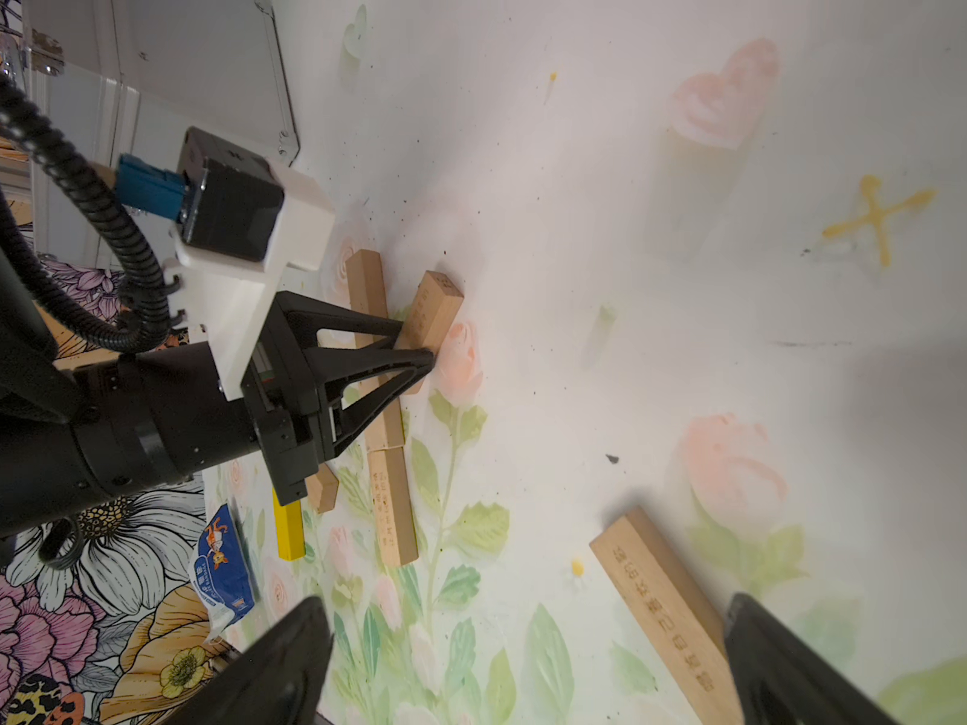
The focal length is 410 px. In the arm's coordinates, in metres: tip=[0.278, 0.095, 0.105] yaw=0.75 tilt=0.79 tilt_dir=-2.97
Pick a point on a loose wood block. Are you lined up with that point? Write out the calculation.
Loose wood block: pixel (664, 609)
Going straight down, the gripper lands at: (680, 496)
Offset right in the image ≈ 0.001 m
Offset up in the image ≈ -0.039 m
Image right, in the arm's axes = (cos(yaw), sin(yaw)) = (cos(0.75), sin(0.75)) = (0.732, 0.682)
Image up, in the arm's axes = (-sin(yaw), cos(yaw)) = (-0.682, 0.732)
Move = offset right · image right + offset up · image up = 0.001 · (0.732, 0.682) + (-0.039) · (-0.682, 0.732) = (0.027, -0.028) m
Goal = tip + move = (0.278, 0.095) + (0.027, -0.028) = (0.305, 0.067) m
Length of the move = √(0.027² + (-0.028)²) = 0.039 m
Lined up (within 0.02 m)? 0.039 ≥ 0.02, so no
